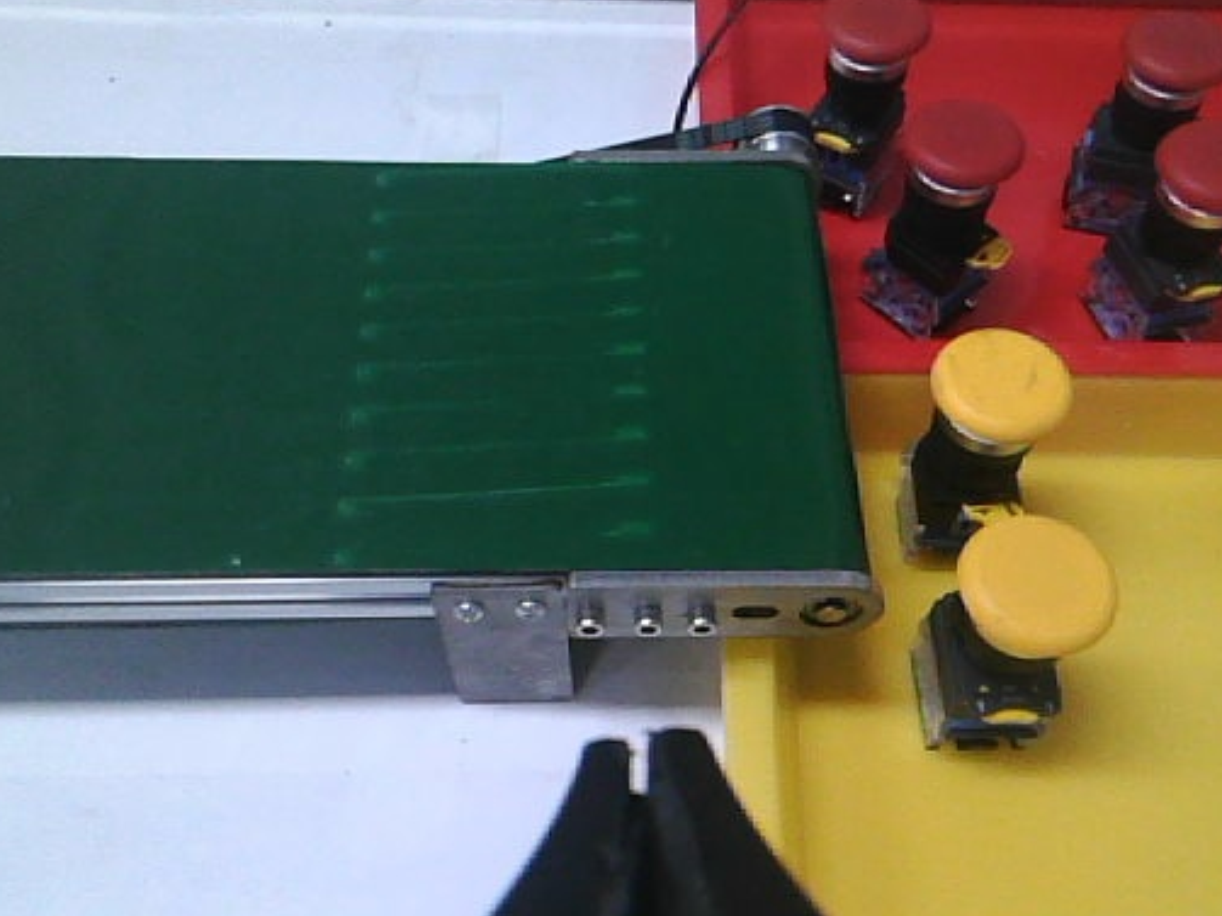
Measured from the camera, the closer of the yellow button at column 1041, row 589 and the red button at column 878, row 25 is the yellow button.
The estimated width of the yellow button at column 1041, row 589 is 3.7 cm.
